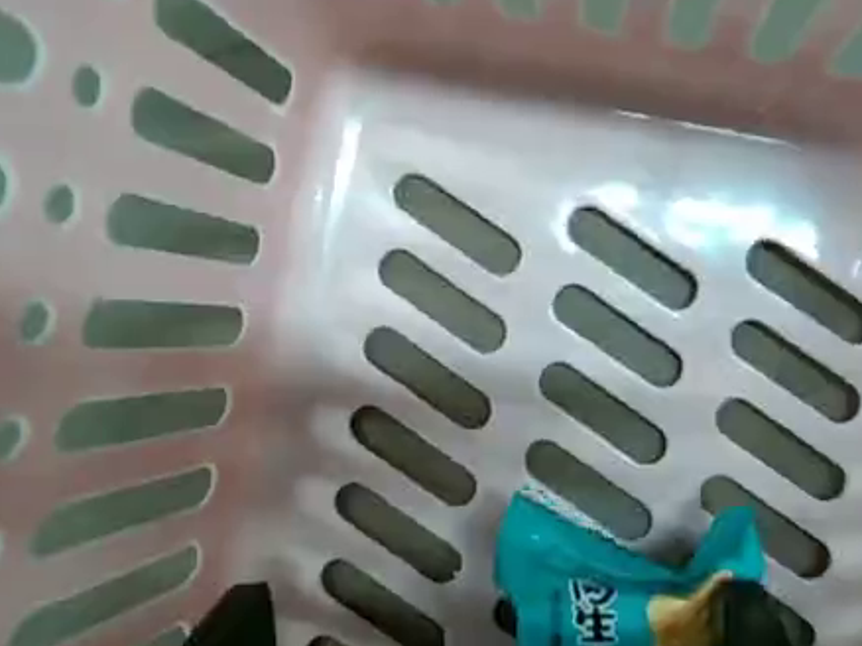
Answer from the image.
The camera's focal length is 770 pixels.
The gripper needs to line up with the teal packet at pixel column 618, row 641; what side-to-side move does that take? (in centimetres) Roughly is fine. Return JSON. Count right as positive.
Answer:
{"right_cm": 2}
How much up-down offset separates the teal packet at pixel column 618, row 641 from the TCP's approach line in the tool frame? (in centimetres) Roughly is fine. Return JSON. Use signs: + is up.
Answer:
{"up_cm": -1}
